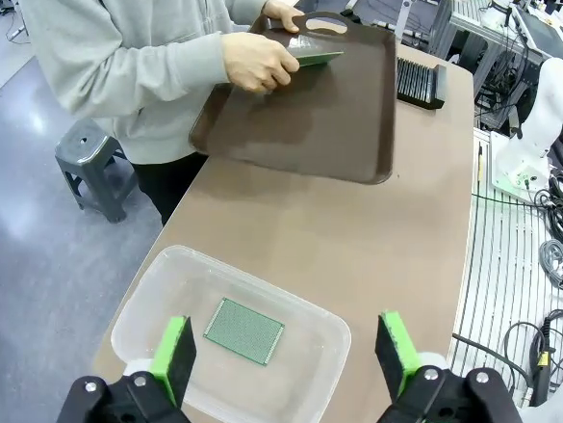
Q1. From where the camera sits, does pixel (278,250) lie nearer than pixel (89,144)? Reply YES or NO.
A1. YES

Q2. How far does the camera sit from pixel (268,127) in cm?
A2. 54.3 cm

Q3. what's the real distance pixel (46,172) to pixel (180,119)
Report lengths in cm.
A3. 165.8 cm

Q4. How far away from the viewer does pixel (180,119) sit in cm?
A4. 66.6 cm

